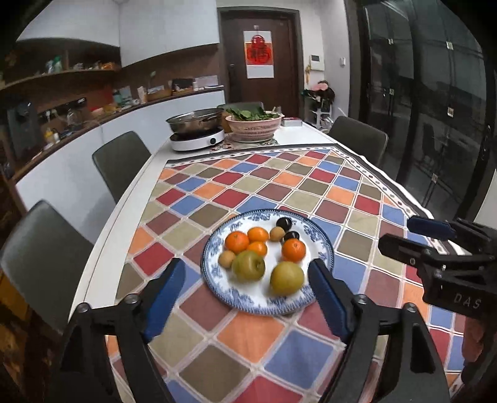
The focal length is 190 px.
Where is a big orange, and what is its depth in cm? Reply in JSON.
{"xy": [237, 241], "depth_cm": 30.9}
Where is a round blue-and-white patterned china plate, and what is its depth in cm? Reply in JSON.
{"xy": [254, 297], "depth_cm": 25.0}
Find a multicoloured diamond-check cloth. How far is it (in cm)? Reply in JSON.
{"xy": [213, 352], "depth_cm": 19.4}
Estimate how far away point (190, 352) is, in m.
0.192
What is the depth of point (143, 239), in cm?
36.8
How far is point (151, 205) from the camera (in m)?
0.468
